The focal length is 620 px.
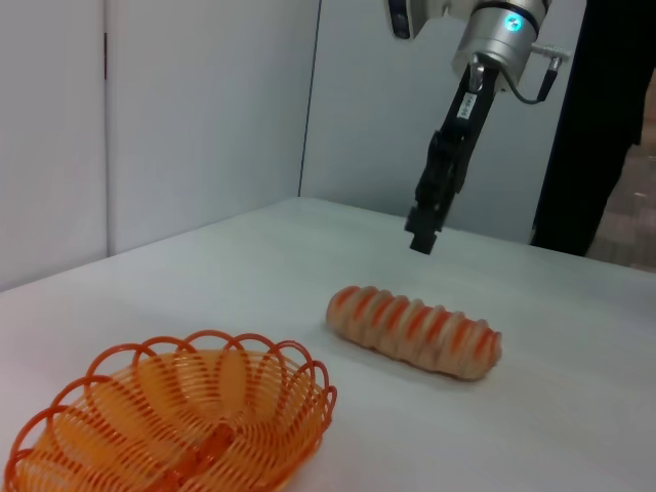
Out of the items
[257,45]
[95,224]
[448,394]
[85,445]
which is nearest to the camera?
[85,445]

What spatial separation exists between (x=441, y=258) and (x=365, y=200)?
0.266 metres

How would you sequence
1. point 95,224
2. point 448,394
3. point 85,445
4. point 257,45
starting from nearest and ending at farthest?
point 85,445
point 448,394
point 95,224
point 257,45

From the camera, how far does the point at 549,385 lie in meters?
0.506

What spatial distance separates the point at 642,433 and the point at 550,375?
0.084 m

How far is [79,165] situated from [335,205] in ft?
1.513

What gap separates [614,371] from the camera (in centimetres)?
54.3

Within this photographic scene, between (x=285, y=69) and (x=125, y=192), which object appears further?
(x=285, y=69)

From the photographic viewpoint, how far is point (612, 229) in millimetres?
2863

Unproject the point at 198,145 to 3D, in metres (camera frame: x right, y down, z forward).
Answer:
(-0.149, -0.126, 0.761)

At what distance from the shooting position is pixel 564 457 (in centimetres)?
41.6

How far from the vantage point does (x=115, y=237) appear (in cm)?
66.7

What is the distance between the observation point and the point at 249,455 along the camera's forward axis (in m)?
0.364

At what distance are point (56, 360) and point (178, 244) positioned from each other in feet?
0.932

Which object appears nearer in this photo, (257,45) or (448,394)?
(448,394)

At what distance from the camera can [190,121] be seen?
0.736 meters

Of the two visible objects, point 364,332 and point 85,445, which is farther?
point 364,332

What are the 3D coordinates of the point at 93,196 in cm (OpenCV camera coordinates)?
(-22.7, -5.2, 62.6)

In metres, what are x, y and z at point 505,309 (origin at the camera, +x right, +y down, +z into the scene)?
(0.192, 0.063, 0.654)

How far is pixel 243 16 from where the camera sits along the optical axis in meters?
0.788

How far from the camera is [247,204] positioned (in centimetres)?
89.3

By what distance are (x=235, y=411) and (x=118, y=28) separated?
1.325ft

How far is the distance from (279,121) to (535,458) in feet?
2.104
